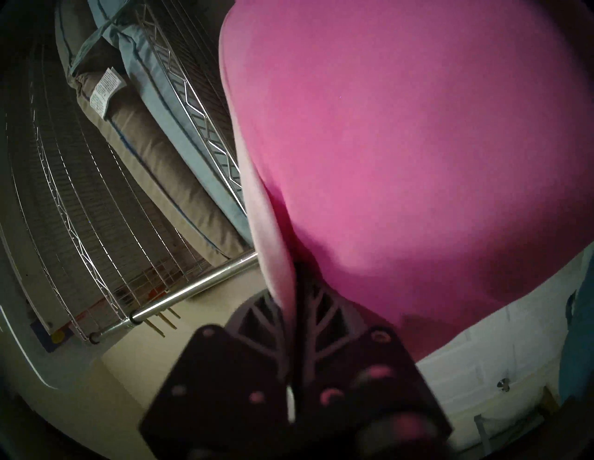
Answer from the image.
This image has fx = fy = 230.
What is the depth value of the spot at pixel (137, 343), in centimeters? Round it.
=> 124 centimeters
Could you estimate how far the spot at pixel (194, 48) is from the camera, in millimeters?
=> 465 millimeters
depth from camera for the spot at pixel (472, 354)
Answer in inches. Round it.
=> 35 inches
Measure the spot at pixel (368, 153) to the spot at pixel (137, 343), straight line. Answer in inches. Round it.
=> 67 inches
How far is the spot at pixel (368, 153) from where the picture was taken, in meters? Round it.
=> 0.09 meters
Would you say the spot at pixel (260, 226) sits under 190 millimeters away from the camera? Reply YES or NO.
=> YES
